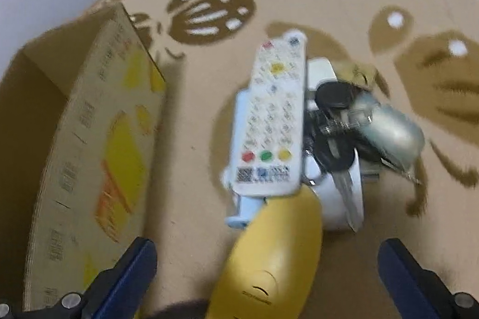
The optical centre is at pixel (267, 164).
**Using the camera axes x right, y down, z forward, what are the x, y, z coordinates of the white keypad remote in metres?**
(0.003, -0.028, 0.185)

